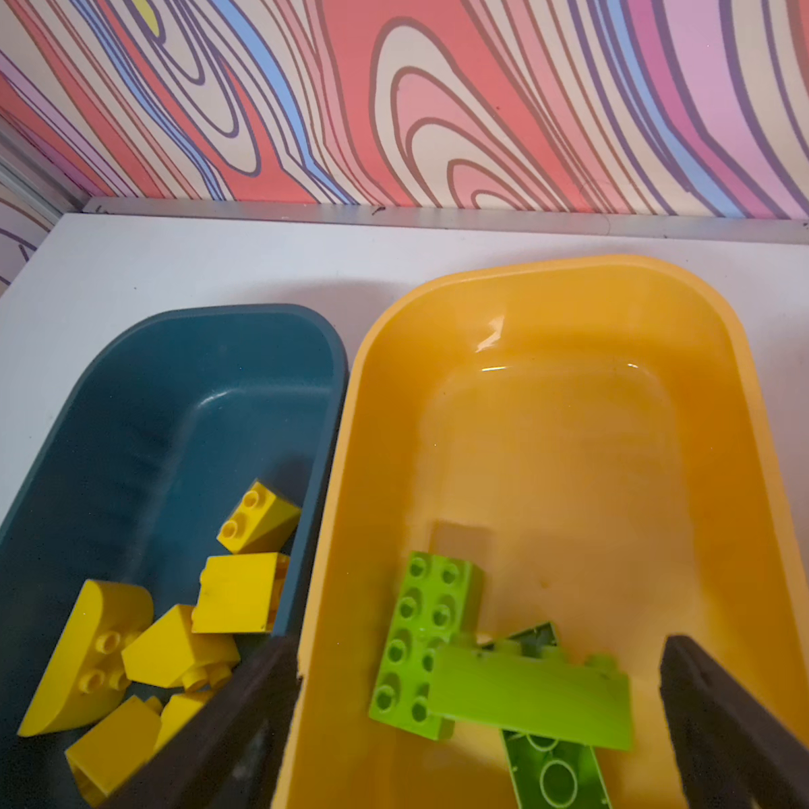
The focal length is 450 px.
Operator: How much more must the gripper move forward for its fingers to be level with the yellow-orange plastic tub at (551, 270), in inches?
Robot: approximately 5.9 in
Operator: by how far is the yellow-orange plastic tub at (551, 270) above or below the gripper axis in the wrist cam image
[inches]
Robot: 1.8 in up
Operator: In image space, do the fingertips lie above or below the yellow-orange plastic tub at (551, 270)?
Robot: below
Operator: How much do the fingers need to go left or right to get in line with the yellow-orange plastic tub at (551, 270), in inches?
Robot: 1.5 in right
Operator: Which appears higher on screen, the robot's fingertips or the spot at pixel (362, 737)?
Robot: the robot's fingertips
